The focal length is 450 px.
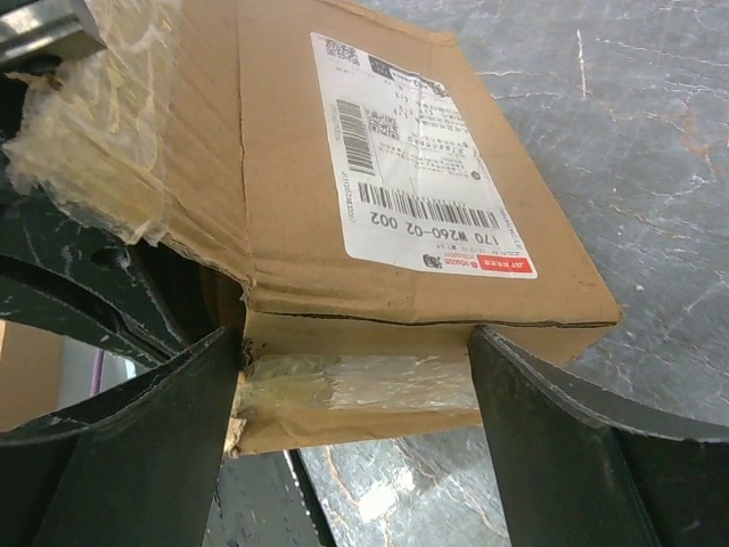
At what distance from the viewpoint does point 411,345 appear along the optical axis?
14.1 cm

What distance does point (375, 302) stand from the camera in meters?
0.12

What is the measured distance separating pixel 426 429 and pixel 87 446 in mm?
163

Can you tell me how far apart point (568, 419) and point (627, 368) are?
17.1 centimetres

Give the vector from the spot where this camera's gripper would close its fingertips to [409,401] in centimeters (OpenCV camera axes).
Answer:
(2.1, 3.2, 3.5)

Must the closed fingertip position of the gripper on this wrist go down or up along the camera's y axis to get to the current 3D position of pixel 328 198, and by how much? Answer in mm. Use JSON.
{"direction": "up", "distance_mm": 45}

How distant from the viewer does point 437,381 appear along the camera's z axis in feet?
0.55

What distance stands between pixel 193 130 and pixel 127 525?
94 millimetres

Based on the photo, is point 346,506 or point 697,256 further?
point 346,506

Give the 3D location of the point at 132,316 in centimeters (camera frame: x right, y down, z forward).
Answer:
(-6.7, 1.2, 12.8)

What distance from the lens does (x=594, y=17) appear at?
0.32 m

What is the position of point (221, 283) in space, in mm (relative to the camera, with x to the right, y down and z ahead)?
(-53, 3, 166)

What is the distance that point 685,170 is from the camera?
0.799 ft

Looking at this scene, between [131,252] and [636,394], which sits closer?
[131,252]

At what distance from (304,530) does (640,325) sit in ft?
0.73

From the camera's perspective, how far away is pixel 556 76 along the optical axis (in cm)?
31.4

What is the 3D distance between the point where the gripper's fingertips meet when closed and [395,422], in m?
0.07

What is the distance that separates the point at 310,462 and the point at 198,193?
0.22 meters

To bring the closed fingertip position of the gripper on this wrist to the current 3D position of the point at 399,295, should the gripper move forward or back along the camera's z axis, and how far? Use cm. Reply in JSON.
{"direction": "back", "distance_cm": 1.9}

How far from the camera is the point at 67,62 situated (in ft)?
0.26

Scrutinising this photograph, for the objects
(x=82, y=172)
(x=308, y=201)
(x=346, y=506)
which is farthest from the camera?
(x=346, y=506)

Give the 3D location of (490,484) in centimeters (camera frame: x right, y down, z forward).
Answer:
(6.6, 10.8, 22.7)

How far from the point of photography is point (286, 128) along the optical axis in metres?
0.15

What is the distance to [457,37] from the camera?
383mm

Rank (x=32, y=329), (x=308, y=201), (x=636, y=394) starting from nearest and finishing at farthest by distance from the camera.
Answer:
(x=308, y=201), (x=636, y=394), (x=32, y=329)

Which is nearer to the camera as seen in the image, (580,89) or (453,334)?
(453,334)

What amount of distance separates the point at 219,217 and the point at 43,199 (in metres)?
0.04
